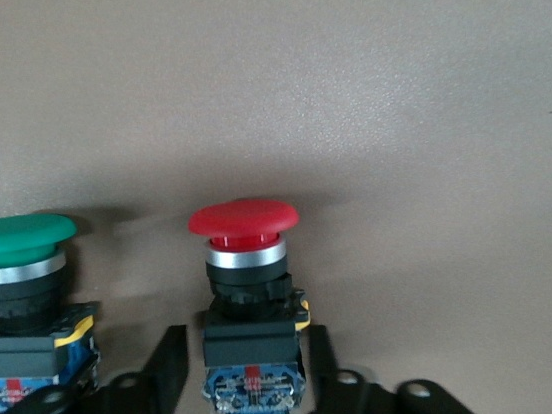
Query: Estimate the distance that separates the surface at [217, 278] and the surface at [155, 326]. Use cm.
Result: 5cm
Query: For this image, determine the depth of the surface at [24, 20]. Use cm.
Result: 15cm
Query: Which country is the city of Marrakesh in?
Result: Marrakesh is in Morocco.
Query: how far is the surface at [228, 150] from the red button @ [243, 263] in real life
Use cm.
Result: 5cm
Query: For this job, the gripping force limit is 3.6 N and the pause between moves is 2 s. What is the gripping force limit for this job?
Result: The gripping force limit is 3.6 N.
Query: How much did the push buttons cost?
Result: The photo doesn't show what they cost, so I can't tell.
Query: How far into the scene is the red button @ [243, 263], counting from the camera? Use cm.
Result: 14cm
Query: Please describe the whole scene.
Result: Two mushroom-shaped push buttons, one green and one red, are on a plain greyish-beige surface. Each has a silver ring, a black body and a blue part at its base. Black gripper fingers reach in from the bottom edge, and the green button is cut off by the left edge.
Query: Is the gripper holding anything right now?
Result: The black gripper fingers don't clearly appear to be gripping anything, though one of the push buttons is right between them in the view.
